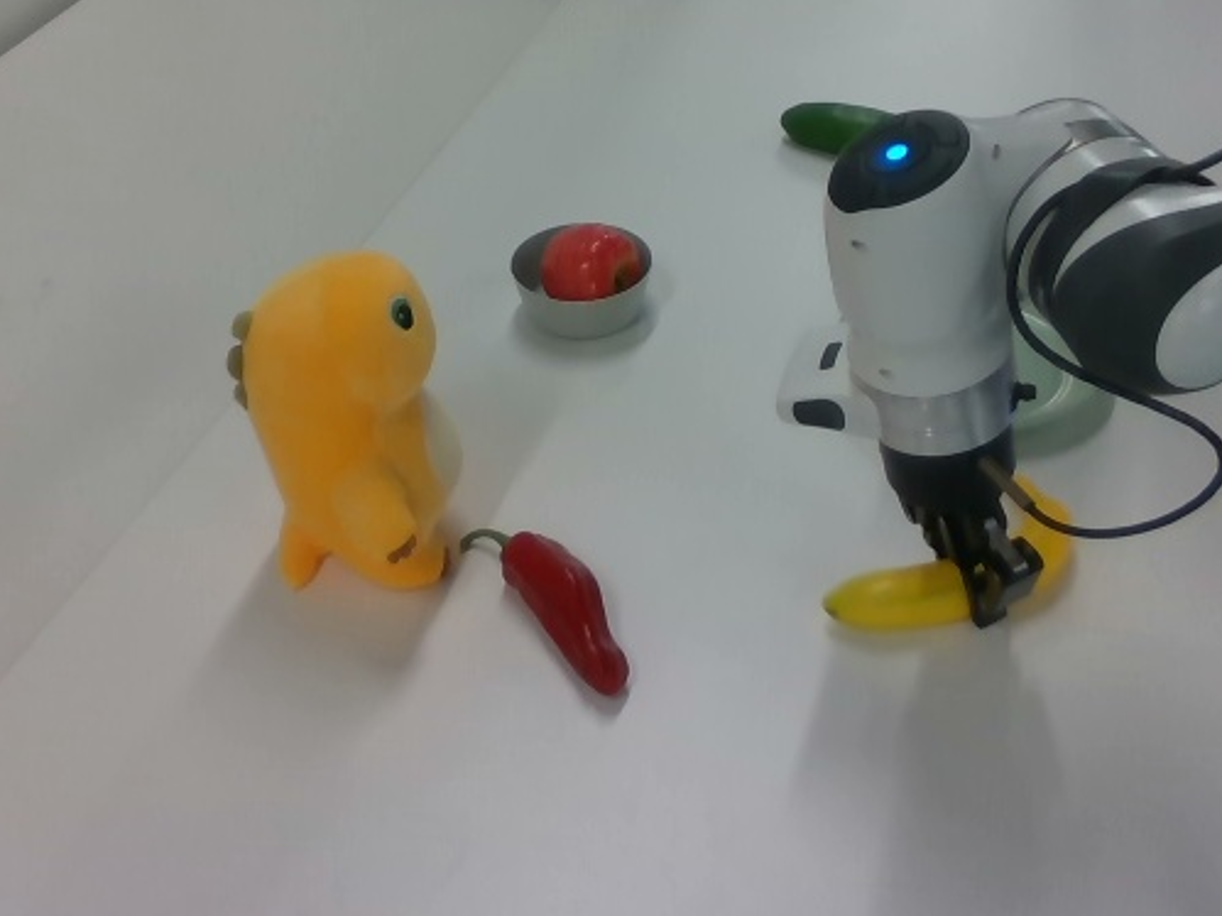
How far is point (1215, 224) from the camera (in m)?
0.673
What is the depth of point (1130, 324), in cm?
68.0
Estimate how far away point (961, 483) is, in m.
0.833
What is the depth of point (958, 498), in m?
0.842
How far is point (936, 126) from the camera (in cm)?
73.0
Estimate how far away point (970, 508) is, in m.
0.848
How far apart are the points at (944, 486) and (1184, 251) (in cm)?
21.4
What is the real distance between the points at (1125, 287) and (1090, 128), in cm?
11.0
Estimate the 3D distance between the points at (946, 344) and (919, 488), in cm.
12.0
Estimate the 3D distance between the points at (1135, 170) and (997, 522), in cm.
23.7
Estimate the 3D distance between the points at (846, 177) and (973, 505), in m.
0.226
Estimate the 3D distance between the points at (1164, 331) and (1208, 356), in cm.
2.6
